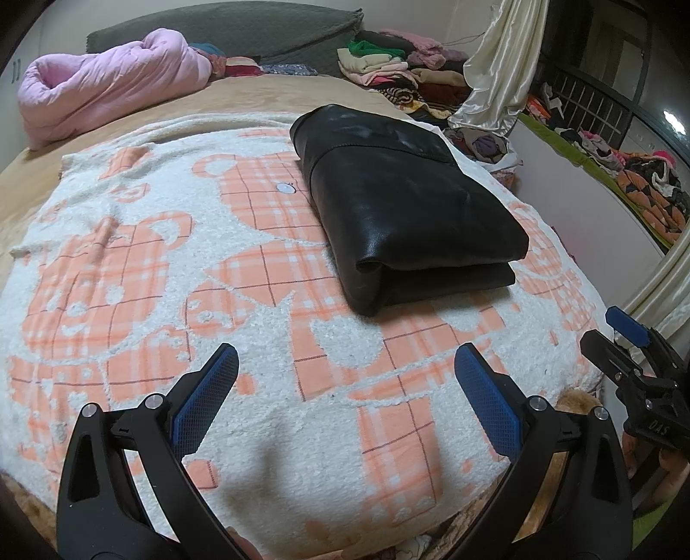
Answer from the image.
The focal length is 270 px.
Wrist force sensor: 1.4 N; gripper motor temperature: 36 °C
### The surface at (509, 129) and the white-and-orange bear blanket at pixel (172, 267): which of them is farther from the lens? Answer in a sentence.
My answer is the surface at (509, 129).

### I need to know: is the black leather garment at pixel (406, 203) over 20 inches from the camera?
No.

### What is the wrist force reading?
1.4 N

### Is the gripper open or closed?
The gripper is open.

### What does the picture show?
A folded black leather-like item lies on a white and orange blanket on a bed, with gripper fingers in the foreground and piles of clothes behind.

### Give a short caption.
Folded black item on a patterned blanket

